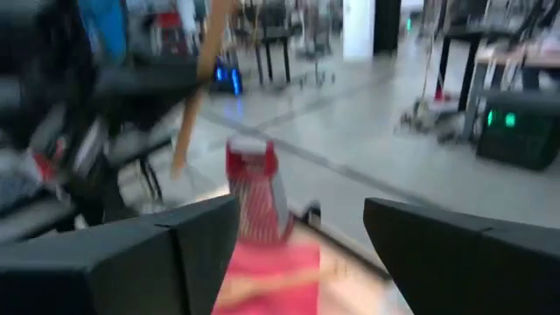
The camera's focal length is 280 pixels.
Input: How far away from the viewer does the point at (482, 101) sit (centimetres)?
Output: 251.7 centimetres
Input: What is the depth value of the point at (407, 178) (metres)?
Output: 2.437 metres
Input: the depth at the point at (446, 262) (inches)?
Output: 2.6 inches
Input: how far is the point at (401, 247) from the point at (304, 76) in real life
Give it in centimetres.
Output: 575.5 centimetres
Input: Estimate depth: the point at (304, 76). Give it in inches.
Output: 219.7 inches
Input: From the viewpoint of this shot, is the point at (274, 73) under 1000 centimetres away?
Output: Yes
